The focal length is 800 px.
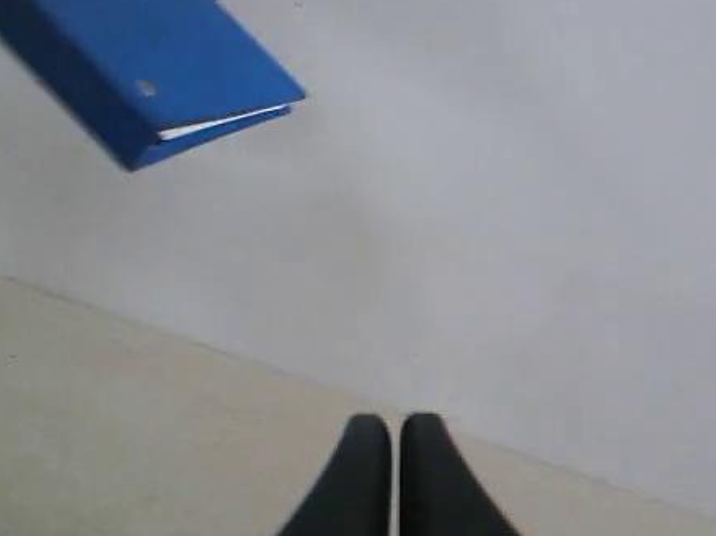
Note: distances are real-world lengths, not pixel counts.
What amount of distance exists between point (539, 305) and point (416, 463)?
607 mm

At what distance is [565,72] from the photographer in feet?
2.09

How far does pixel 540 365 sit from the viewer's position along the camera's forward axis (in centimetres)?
69.9

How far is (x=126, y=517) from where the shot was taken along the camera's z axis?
1.755 feet

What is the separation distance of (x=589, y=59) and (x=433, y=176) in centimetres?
16.3

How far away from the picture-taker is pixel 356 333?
767 millimetres

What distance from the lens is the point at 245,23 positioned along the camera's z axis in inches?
29.24

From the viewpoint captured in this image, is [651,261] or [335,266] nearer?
[651,261]

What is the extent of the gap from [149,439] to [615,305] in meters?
0.39

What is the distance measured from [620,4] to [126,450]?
0.51m

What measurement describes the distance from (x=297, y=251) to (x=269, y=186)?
0.07 meters

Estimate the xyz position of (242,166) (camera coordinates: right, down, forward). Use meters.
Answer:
(-0.110, -0.097, 0.776)

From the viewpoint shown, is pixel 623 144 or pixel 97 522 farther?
pixel 623 144

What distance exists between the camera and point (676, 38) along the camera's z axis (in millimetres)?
597

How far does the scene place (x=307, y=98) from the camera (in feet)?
2.41

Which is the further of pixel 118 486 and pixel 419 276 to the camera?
pixel 419 276

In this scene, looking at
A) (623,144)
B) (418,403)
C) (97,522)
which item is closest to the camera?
(97,522)

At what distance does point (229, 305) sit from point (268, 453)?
0.21 meters

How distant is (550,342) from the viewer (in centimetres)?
69.1

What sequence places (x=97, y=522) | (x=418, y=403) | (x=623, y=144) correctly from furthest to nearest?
(x=418, y=403) > (x=623, y=144) > (x=97, y=522)

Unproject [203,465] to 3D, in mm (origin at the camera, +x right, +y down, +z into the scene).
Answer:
(-115, 147, 614)

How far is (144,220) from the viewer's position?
32.79 inches

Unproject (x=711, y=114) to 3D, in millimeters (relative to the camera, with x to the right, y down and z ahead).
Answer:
(269, -117, 599)
